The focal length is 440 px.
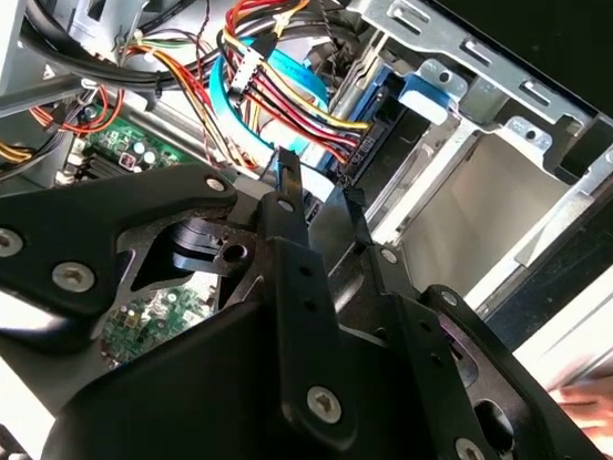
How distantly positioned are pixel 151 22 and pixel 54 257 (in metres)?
0.27

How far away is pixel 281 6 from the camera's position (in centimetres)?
18.2

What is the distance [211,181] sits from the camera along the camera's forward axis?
0.11 meters

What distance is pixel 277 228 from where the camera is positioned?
0.354ft

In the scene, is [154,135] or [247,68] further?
[154,135]

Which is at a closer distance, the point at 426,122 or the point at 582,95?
the point at 582,95

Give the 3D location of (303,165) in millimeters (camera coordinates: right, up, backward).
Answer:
(-1, 24, -166)

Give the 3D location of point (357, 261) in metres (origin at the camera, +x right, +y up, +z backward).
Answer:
(0.014, -0.009, -0.124)

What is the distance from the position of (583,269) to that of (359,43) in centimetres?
16.4

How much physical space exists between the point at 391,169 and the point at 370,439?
0.11 m

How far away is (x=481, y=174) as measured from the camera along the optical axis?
26.2 centimetres

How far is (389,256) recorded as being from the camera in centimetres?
12.9

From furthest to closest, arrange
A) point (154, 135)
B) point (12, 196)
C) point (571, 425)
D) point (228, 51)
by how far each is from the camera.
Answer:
point (154, 135) > point (228, 51) > point (571, 425) > point (12, 196)

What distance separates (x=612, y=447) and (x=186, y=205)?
1.334 ft

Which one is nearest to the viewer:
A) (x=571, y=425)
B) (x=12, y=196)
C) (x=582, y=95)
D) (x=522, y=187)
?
(x=12, y=196)

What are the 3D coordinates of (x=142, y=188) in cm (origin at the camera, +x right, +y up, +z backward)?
(-3.5, 0.9, -9.3)

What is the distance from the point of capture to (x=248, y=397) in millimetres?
68

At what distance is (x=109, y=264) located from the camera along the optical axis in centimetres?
7.2

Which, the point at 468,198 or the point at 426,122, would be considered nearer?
the point at 426,122

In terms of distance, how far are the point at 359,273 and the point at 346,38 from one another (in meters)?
0.16

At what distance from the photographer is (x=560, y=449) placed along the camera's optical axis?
0.09 metres

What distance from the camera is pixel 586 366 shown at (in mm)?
385
